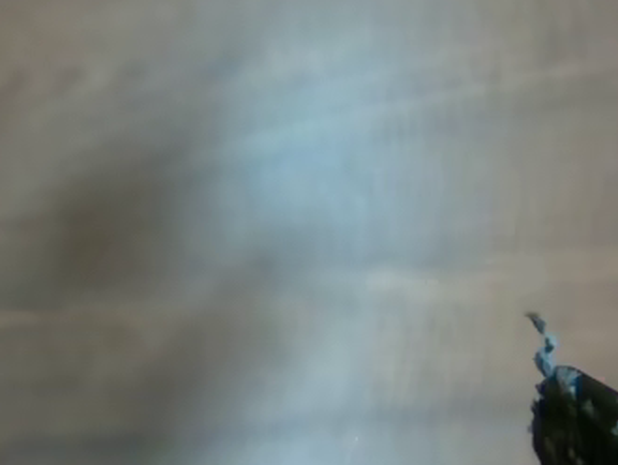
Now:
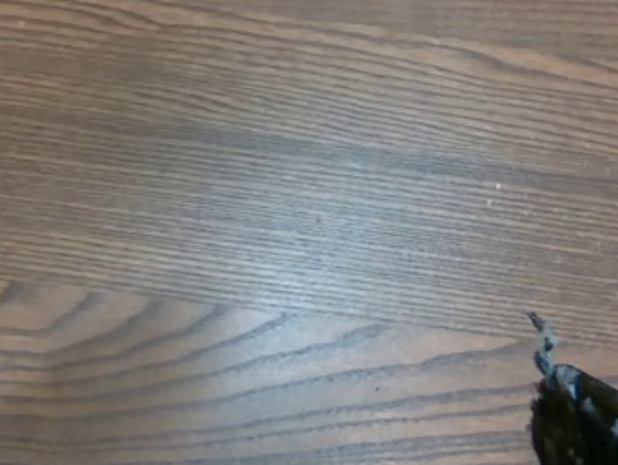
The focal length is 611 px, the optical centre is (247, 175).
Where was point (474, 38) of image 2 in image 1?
[320, 270]
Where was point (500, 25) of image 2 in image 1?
[348, 247]
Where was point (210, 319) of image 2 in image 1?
out of view
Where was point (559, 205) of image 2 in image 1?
[420, 438]
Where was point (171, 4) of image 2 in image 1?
out of view
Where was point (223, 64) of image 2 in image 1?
[56, 363]
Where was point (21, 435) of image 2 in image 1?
out of view
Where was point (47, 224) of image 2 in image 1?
out of view
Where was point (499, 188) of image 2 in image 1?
[358, 434]
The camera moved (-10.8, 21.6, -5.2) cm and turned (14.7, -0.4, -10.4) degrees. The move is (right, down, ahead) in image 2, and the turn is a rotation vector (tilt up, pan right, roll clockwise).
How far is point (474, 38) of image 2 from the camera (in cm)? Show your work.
Same point in image 1: (320, 270)
Lens distortion: small
Without the rotation = (320, 270) rotated by (-14.7, 0.4, 10.4) degrees = (296, 454)
Disparity in y = 454 - 38 = 416 px
Pixels from centre = 454 - 175 = 279 px
Depth = (focal length * move down - pixels from centre * move ahead) / disparity = (611 * 21.6 - 279 * (-5.2)) / 416 = (13197.6 - (-1450.8)) / 416 = 14648.4 / 416 = 35.2 cm
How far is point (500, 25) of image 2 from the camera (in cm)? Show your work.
Same point in image 1: (348, 247)
Lens distortion: small
Without the rotation = (348, 247) rotated by (-14.7, 0.4, 10.4) degrees = (329, 433)
Disparity in y = 433 - 25 = 408 px
Pixels from centre = 433 - 175 = 258 px
Depth = (focal length * move down - pixels from centre * move ahead) / disparity = (611 * 21.6 - 258 * (-5.2)) / 408 = (13197.6 - (-1341.6)) / 408 = 14539.2 / 408 = 35.6 cm
